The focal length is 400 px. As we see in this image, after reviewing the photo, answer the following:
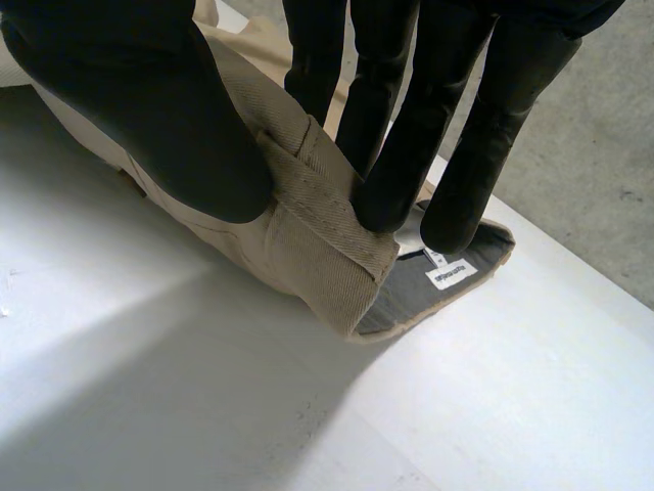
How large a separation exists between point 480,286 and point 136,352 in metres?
0.28

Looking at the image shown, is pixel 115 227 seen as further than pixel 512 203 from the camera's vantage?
No

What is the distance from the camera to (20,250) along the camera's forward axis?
0.515ft

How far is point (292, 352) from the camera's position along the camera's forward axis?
18.4cm

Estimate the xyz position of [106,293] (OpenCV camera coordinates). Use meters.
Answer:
(-0.087, 0.020, 0.161)

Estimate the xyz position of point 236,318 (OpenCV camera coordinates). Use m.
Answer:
(-0.039, 0.035, 0.182)

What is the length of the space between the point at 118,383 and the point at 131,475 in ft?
0.10

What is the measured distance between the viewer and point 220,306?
0.18m

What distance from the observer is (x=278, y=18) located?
71.9 centimetres

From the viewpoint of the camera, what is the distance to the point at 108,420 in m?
0.13

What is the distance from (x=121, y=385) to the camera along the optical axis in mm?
137

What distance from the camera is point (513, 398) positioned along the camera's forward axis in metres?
0.24

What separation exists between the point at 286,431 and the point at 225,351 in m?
0.04

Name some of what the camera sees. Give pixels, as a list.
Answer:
- waistband [318,236]
- label [450,275]

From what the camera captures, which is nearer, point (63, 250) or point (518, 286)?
point (63, 250)

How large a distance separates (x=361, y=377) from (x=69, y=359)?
0.401ft

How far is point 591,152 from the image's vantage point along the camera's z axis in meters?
0.56

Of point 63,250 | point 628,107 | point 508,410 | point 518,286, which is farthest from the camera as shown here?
point 628,107
